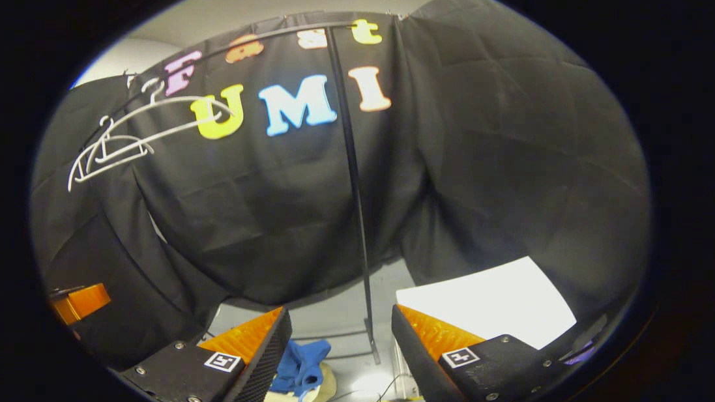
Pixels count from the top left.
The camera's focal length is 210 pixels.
how much farther pixel [245, 286] is than pixel [219, 83] (inches) = 12.8
closest between pixel [391, 304] and pixel [207, 189] = pixel [207, 189]
Euclidean distance pixel [219, 83] to pixel [245, 286] (inches) = 55.6
pixel [341, 153] depth value (inches) = 40.6
lens-to-pixel [253, 308] distance (inches) = 43.8
camera range to pixel [399, 255] (inches) = 55.8
direct distance pixel [207, 189]–pixel [391, 304] (inches) = 50.2
